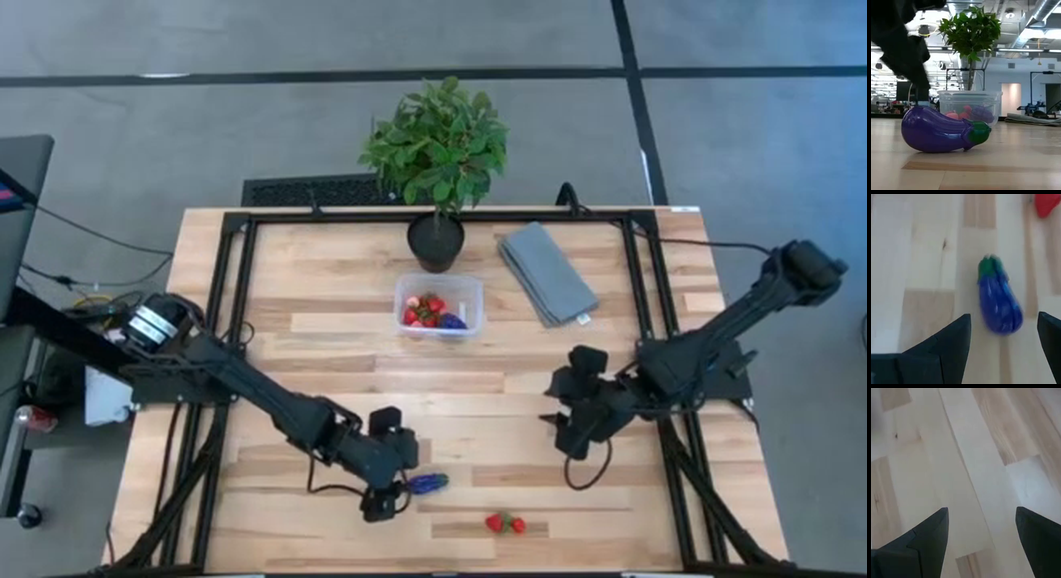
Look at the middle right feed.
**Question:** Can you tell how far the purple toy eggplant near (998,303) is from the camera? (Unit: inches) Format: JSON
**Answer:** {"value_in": 5.5}

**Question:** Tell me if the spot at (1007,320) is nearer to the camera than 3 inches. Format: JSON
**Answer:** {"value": false}

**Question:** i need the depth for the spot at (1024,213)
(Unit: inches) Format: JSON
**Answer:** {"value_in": 8.1}

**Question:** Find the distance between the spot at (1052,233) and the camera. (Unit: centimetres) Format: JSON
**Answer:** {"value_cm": 20.1}

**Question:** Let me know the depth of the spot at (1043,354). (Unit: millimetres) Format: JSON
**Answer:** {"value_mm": 161}

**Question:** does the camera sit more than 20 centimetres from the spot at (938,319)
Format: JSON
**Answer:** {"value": false}

